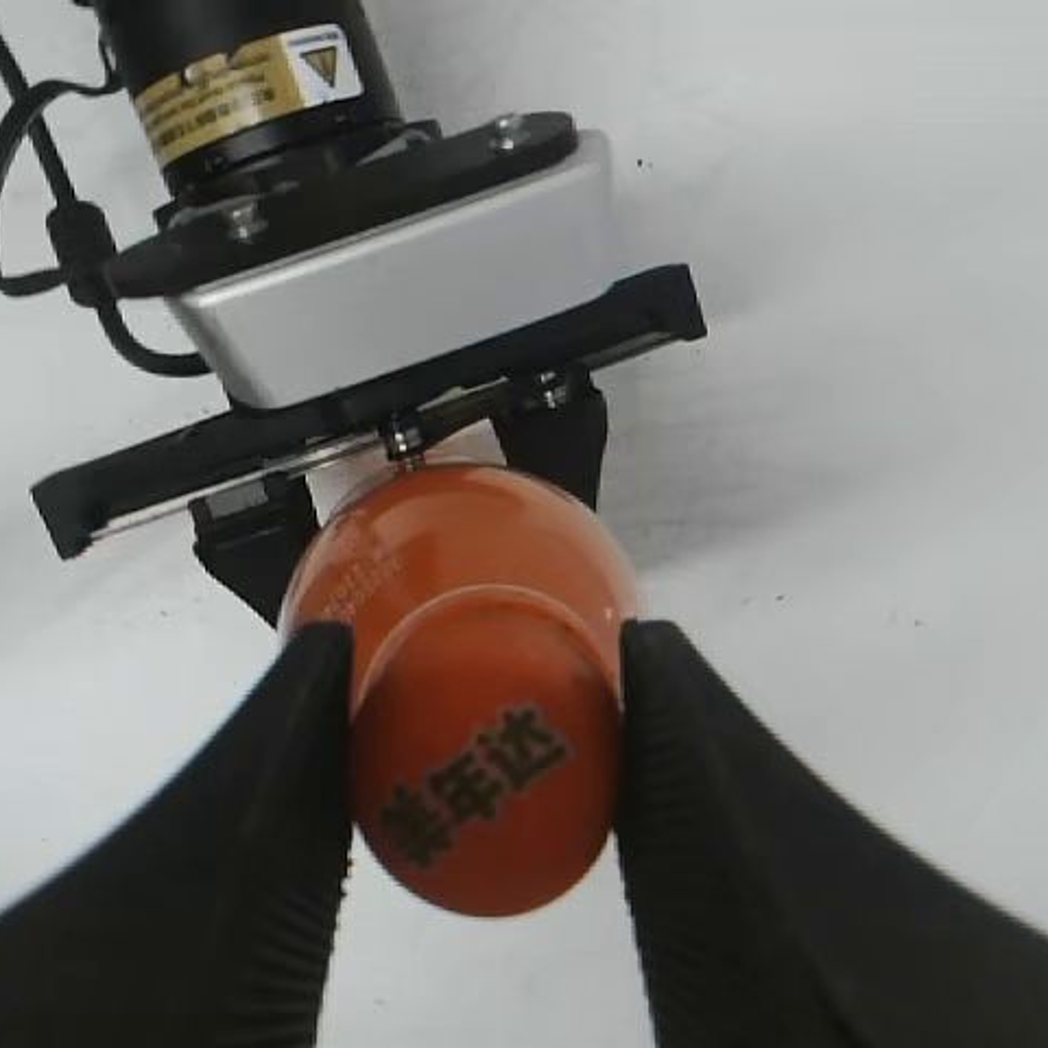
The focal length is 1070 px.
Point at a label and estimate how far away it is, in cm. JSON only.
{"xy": [274, 77], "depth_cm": 21.9}
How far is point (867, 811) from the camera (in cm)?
36.2
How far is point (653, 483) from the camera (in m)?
0.35
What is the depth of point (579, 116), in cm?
34.7
